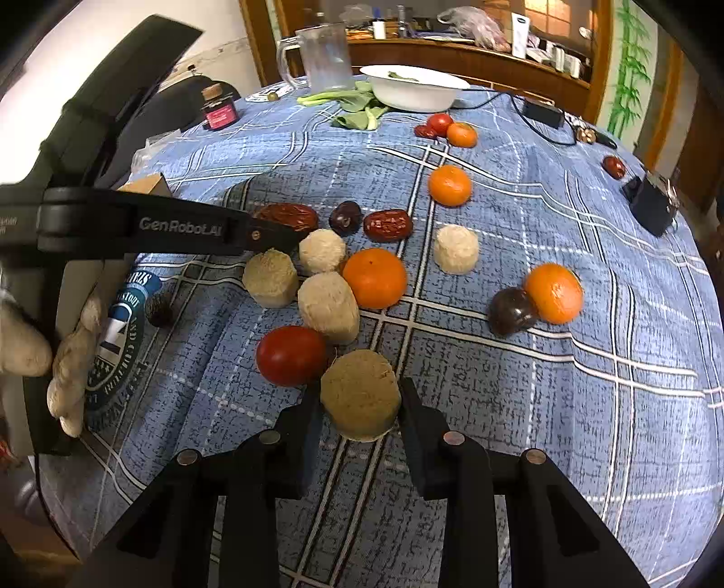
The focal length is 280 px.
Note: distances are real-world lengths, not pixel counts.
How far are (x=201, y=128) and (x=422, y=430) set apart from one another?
60.2 centimetres

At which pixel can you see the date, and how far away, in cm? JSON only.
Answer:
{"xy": [289, 215], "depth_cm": 17.4}

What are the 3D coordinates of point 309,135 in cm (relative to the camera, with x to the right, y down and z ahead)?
(-5.6, -20.4, 27.0)

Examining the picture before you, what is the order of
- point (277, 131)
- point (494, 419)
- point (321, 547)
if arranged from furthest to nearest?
point (277, 131)
point (494, 419)
point (321, 547)

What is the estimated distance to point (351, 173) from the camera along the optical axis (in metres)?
0.215

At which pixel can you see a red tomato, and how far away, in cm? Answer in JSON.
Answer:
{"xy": [291, 355], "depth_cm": 11.3}

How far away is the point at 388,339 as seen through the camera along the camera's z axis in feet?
0.465

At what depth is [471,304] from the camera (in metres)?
0.147

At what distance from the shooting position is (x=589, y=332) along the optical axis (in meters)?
0.126

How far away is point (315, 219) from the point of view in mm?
179

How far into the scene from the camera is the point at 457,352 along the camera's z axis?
0.134 metres

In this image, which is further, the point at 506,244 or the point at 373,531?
the point at 506,244

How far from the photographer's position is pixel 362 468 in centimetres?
10.9

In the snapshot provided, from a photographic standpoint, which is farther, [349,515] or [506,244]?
[506,244]

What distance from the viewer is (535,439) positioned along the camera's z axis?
104 millimetres

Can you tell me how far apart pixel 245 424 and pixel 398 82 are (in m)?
0.370

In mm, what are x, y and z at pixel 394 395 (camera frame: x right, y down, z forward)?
(14, 32, 102)

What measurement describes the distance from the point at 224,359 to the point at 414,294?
0.114 meters

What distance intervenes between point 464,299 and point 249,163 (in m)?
0.269
